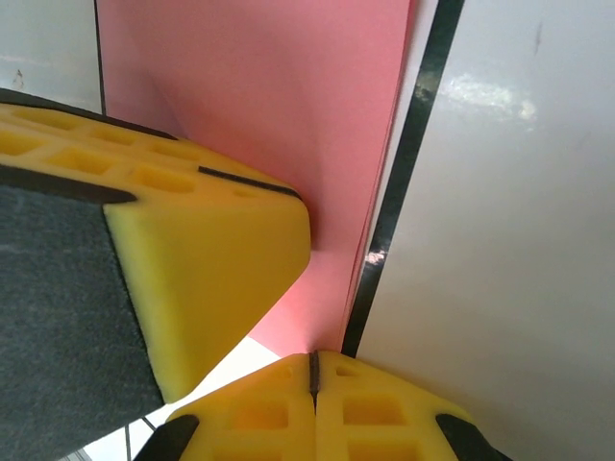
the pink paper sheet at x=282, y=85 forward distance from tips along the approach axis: 1.5 cm
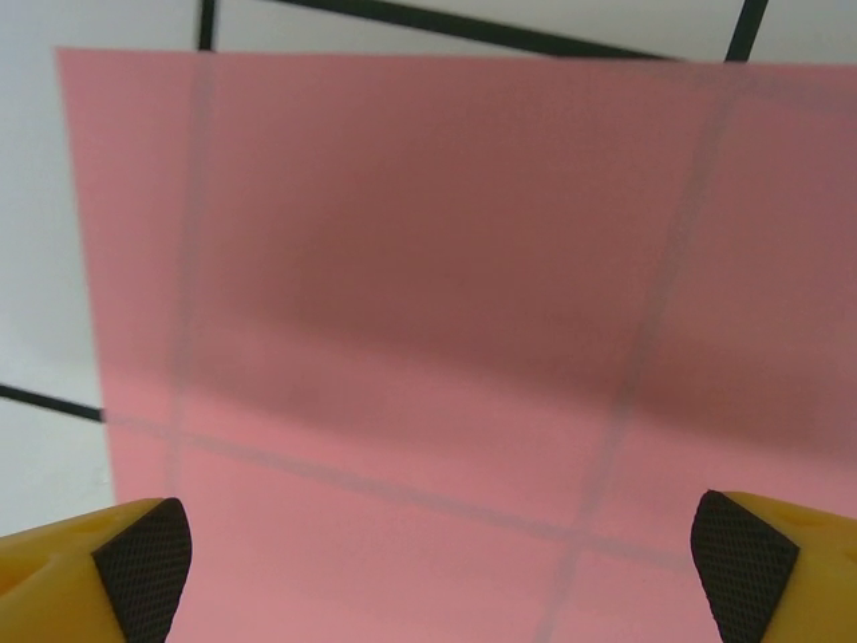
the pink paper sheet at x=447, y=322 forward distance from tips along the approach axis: 3.6 cm
